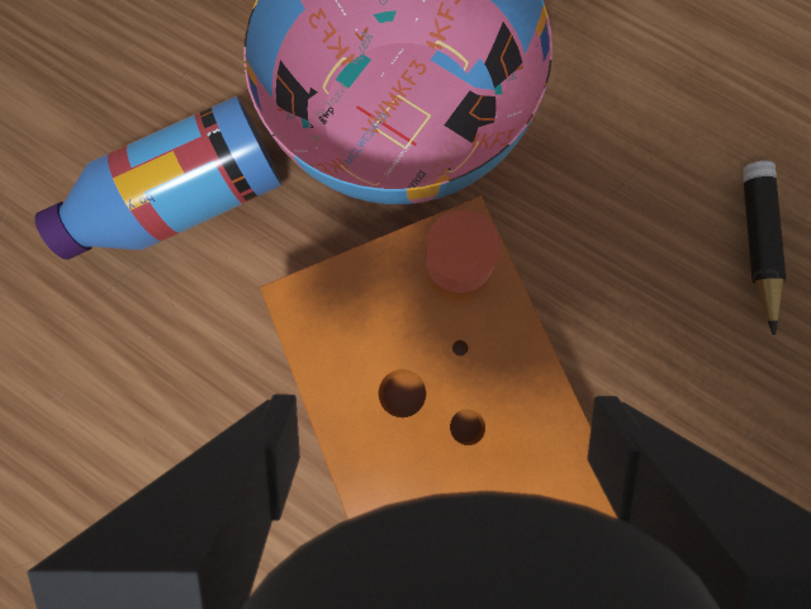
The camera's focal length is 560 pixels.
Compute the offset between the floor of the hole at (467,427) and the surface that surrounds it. roughly 0.025 m
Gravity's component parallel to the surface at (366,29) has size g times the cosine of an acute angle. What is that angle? roughly 41°
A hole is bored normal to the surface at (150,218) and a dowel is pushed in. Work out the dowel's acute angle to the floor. roughly 32°
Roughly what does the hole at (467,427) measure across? roughly 0.017 m
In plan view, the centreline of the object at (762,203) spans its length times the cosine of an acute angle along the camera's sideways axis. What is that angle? roughly 88°
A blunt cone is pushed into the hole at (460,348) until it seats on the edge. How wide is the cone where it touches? roughly 0.008 m
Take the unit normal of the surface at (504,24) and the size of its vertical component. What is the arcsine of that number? roughly 23°
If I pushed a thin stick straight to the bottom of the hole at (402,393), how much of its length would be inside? roughly 0.032 m
